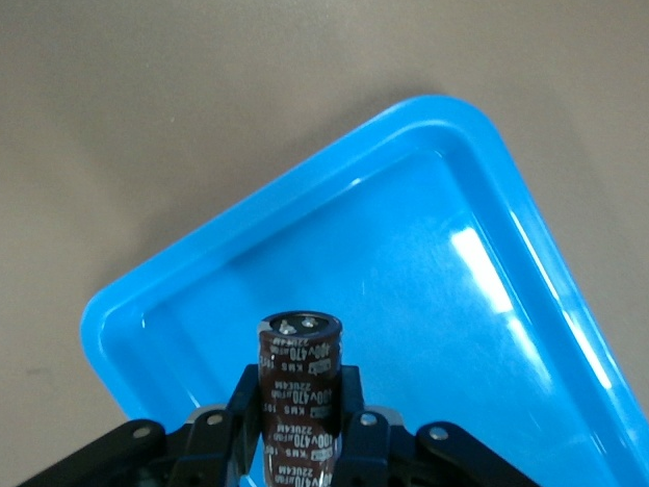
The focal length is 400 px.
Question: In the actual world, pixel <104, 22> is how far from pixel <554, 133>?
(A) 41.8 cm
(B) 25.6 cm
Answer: B

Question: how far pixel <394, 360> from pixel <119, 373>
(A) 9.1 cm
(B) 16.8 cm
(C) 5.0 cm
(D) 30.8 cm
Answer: B

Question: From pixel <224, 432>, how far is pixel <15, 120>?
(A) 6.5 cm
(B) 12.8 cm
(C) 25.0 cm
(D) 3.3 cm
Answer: C

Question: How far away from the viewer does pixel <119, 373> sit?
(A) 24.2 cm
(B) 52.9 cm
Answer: A

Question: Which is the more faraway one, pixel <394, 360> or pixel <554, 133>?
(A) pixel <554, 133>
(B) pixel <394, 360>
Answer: B

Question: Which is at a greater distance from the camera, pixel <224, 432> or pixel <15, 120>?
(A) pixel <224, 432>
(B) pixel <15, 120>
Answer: B

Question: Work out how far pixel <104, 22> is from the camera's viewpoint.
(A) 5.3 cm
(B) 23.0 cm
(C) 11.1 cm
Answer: B

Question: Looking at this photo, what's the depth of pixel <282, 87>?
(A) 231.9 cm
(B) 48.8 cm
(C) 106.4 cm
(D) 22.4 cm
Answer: D

